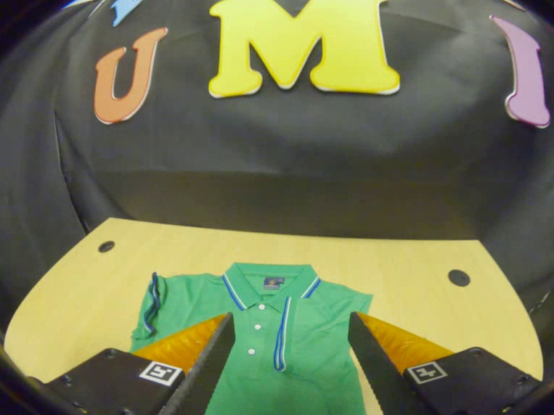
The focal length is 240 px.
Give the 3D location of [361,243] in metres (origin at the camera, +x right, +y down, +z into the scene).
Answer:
(0.188, 0.090, 0.487)

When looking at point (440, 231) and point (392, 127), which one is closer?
point (392, 127)

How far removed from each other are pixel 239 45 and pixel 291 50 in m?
0.104

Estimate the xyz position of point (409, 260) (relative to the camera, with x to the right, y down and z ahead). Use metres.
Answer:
(0.277, 0.125, 0.418)

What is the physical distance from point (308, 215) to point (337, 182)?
0.347ft

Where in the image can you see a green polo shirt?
(290, 400)

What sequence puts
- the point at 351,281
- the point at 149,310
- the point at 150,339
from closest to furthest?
1. the point at 150,339
2. the point at 149,310
3. the point at 351,281

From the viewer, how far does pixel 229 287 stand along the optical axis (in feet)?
1.253

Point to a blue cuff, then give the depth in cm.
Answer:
(155,299), 33.6 cm

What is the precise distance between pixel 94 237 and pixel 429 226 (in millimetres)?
915

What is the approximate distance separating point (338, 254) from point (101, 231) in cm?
69.6

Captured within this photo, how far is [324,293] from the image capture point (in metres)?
0.361

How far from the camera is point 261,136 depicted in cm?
40.6

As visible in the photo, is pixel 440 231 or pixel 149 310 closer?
pixel 149 310

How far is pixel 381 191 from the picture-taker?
1.346ft

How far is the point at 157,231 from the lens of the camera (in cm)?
56.4

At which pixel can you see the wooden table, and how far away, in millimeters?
(406, 269), 397 millimeters

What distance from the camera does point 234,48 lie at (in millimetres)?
333

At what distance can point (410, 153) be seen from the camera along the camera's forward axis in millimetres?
349

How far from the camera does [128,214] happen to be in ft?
2.051
